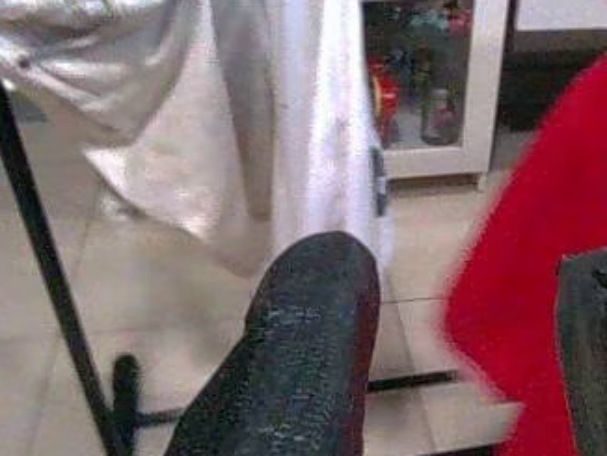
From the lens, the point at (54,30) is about 22.1 inches away.
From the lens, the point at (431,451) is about 38.1 inches away.
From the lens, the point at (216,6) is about 23.3 inches away.
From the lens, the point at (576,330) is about 3.5 inches away.
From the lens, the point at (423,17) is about 49.6 inches away.
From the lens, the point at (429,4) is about 48.8 inches away.
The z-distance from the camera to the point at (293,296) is 3.3 inches.
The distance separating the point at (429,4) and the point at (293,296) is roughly 48.6 inches.
